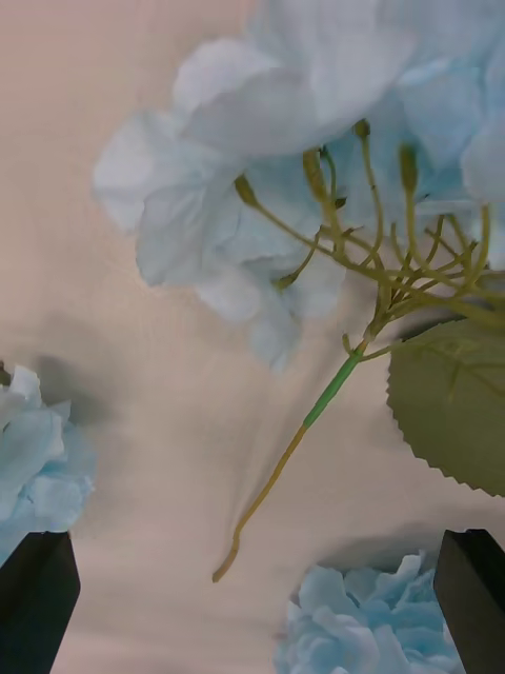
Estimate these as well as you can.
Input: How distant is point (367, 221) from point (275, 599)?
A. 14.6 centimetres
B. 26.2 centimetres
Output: B. 26.2 centimetres
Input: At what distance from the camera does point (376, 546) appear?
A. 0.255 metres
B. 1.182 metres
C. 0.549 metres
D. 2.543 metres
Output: A. 0.255 metres
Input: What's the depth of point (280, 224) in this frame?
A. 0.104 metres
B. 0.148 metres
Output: B. 0.148 metres
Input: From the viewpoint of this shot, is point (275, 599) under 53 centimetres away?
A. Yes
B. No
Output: A. Yes
